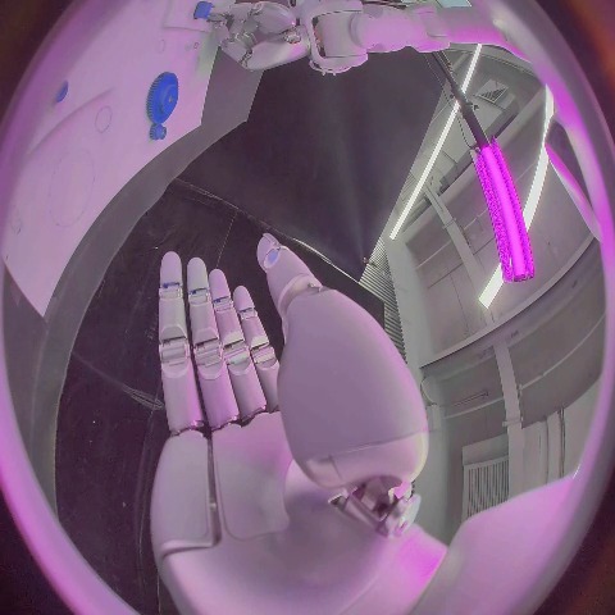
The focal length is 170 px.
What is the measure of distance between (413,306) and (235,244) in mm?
1963

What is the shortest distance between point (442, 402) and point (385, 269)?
1.400 metres

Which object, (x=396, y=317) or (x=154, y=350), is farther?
(x=396, y=317)

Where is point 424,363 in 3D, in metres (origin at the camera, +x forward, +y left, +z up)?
(1.458, -1.244, -0.456)

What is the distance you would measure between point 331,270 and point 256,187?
0.594 metres

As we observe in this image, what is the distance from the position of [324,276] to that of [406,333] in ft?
3.577

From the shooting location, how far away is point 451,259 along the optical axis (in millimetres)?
2033

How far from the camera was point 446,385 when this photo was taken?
5.104 feet

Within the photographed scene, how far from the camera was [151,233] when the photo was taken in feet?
1.983

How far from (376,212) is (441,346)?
1.742 meters

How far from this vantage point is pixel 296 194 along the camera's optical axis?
0.950 metres

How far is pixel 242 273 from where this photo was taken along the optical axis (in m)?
0.784

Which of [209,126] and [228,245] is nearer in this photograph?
[209,126]

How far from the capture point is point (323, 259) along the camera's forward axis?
1.064 meters

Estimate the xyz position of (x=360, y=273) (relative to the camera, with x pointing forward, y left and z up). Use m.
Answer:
(1.349, -0.478, 0.218)

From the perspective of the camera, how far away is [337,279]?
41.55 inches

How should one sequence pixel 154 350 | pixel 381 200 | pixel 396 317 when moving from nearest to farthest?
pixel 154 350 < pixel 381 200 < pixel 396 317

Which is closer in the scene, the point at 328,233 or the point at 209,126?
the point at 209,126

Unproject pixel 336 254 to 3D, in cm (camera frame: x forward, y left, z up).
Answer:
(120.6, -24.8, 30.3)

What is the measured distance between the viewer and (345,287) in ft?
3.502

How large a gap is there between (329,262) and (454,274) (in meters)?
2.313

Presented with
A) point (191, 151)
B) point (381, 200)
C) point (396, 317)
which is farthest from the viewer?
point (396, 317)

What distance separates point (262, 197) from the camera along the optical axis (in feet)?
2.970
